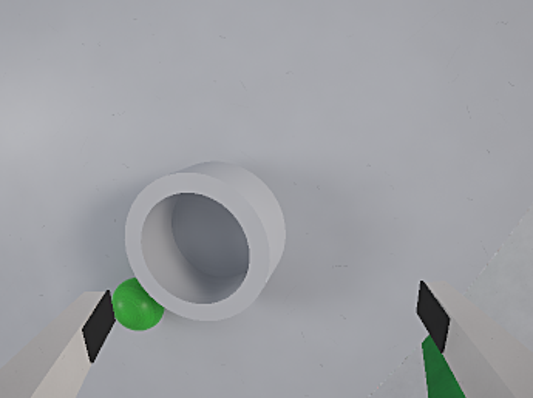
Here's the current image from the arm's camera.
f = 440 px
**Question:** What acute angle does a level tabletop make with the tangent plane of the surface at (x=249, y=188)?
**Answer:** ~90°

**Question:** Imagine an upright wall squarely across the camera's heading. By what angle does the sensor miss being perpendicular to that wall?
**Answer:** ~19°

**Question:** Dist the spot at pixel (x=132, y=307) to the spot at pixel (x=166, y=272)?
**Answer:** ~40 millimetres

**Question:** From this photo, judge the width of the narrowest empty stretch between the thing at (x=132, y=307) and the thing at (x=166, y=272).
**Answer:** ~15 millimetres

